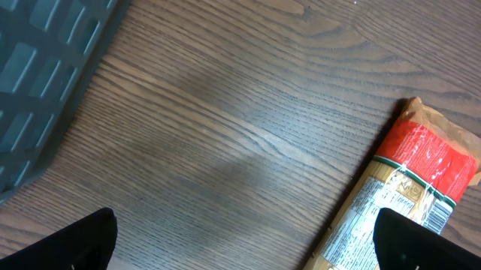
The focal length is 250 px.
In image space, the end effector points at the barcode at (434, 222) after moving down.
The distance from the camera to the barcode at (434, 222) is 21 centimetres.
